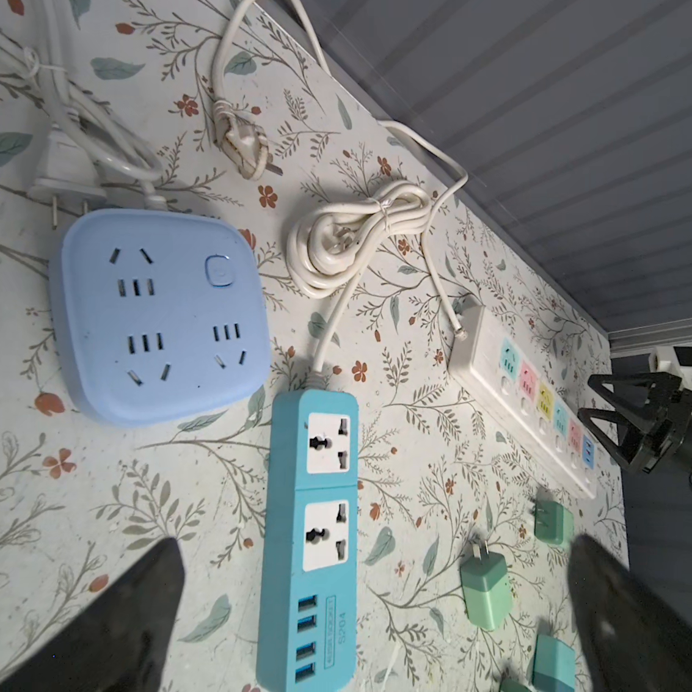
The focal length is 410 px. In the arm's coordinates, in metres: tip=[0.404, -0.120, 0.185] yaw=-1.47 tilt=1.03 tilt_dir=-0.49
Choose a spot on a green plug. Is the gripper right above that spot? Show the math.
Green plug: at (485, 568)
Going straight down, the gripper lands at: (142, 516)
Error right in the image: about 0.275 m
Error up in the image: about -0.054 m
Image right, in the arm's axes = (cos(yaw), sin(yaw)) = (cos(-1.47), sin(-1.47)) = (0.101, -0.995)
Image up, in the arm's axes = (-sin(yaw), cos(yaw)) = (0.995, 0.101)
Move = error right * image right + error up * image up = 0.275 * (0.101, -0.995) + (-0.054) * (0.995, 0.101) = (-0.026, -0.279) m
New position = tip + move = (0.404, -0.120) + (-0.026, -0.279) = (0.378, -0.399) m
Length of the move = sqrt((-0.026)^2 + (-0.279)^2) = 0.280 m
Lined up (within 0.02 m)? 0.280 >= 0.02, so no
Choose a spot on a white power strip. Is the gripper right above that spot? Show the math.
White power strip: at (490, 367)
Going straight down, the gripper lands at: (142, 516)
Error right in the image: about 0.290 m
Error up in the image: about 0.112 m
Image right, in the arm's axes = (cos(yaw), sin(yaw)) = (cos(-1.47), sin(-1.47)) = (0.101, -0.995)
Image up, in the arm's axes = (-sin(yaw), cos(yaw)) = (0.995, 0.101)
Move = error right * image right + error up * image up = 0.290 * (0.101, -0.995) + 0.112 * (0.995, 0.101) = (0.141, -0.277) m
New position = tip + move = (0.404, -0.120) + (0.141, -0.277) = (0.545, -0.397) m
Length of the move = sqrt(0.141^2 + (-0.277)^2) = 0.311 m
Lined up (within 0.02 m)? 0.311 >= 0.02, so no
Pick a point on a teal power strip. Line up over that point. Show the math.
Teal power strip: at (306, 650)
Going straight down, the gripper lands at: (142, 516)
Error right in the image: about 0.088 m
Error up in the image: about -0.069 m
Image right, in the arm's axes = (cos(yaw), sin(yaw)) = (cos(-1.47), sin(-1.47)) = (0.101, -0.995)
Image up, in the arm's axes = (-sin(yaw), cos(yaw)) = (0.995, 0.101)
Move = error right * image right + error up * image up = 0.088 * (0.101, -0.995) + (-0.069) * (0.995, 0.101) = (-0.060, -0.095) m
New position = tip + move = (0.404, -0.120) + (-0.060, -0.095) = (0.344, -0.215) m
Length of the move = sqrt((-0.060)^2 + (-0.095)^2) = 0.112 m
Lined up to begin with (within 0.02 m)? 0.112 >= 0.02, so no
